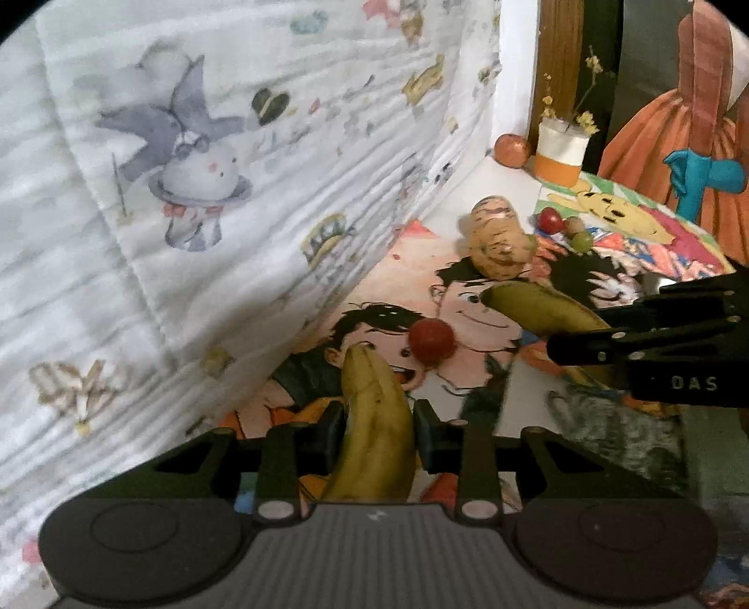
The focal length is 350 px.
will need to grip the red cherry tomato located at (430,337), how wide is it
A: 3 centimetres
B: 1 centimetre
A
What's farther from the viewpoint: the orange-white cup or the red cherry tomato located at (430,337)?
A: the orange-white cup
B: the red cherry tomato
A
